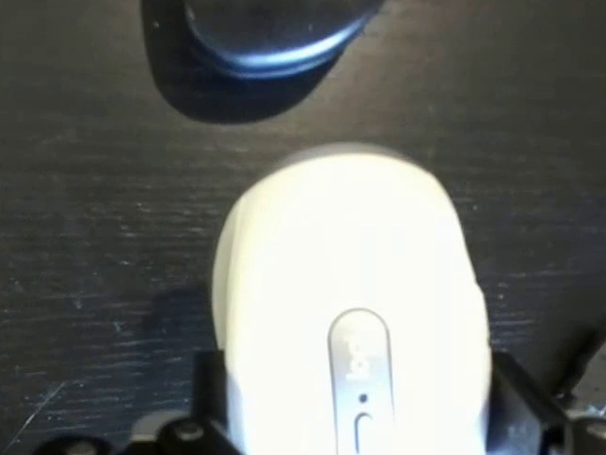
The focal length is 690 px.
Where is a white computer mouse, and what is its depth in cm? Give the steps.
Position in the image: (349, 299)
Edges: (226, 365), (487, 328)
Size in pixels = sqrt((487 - 226)^2 + (365 - 328)^2) = 264 px
True size: about 5.9 cm
Depth = focal length * true size / size in pixels = 690 * 5.9 / 264 = 15.4 cm
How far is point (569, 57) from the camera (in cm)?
26.1
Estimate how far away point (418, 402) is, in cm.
15.1
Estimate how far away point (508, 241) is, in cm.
27.1
